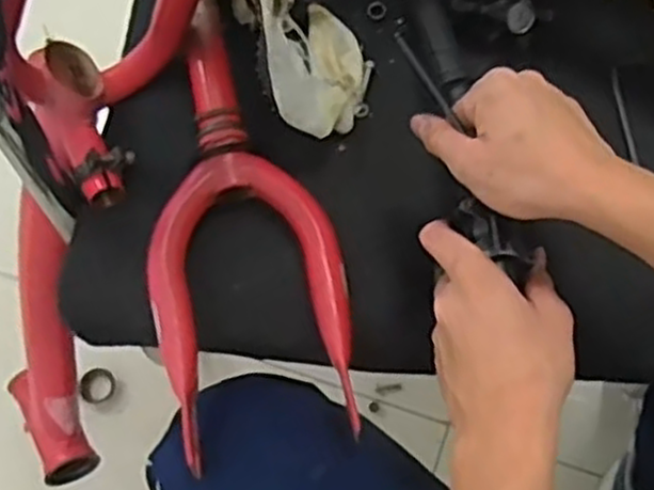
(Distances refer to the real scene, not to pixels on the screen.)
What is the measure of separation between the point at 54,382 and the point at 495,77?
1.626 ft

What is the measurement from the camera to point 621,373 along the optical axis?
54.9 cm

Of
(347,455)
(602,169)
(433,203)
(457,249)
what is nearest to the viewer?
(602,169)

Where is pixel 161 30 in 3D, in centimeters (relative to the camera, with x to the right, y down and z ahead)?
(-11.0, -14.5, 56.7)

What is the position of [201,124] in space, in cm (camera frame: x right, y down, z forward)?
(-8.5, -8.3, 57.3)

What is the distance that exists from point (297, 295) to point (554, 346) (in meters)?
0.195

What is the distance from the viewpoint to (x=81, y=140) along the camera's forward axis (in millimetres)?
585

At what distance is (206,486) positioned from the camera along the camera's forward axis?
0.510 metres

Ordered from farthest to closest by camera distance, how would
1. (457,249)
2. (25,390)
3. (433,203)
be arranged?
(25,390) > (433,203) > (457,249)

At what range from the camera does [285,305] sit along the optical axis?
562 mm

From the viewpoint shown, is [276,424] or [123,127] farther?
[123,127]

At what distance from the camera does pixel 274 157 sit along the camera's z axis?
57.3 centimetres

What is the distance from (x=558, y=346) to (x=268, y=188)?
0.735 ft

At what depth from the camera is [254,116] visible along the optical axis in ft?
1.920

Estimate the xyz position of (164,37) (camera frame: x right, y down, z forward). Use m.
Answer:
(-0.109, -0.141, 0.572)

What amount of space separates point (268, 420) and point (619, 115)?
12.92 inches

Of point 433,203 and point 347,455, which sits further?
point 433,203

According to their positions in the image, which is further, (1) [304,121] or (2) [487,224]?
(1) [304,121]

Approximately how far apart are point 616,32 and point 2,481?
82.2cm

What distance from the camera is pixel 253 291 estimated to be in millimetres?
563

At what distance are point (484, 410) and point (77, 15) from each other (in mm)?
981

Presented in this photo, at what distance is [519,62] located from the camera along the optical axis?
0.598 meters

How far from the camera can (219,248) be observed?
56.1 centimetres
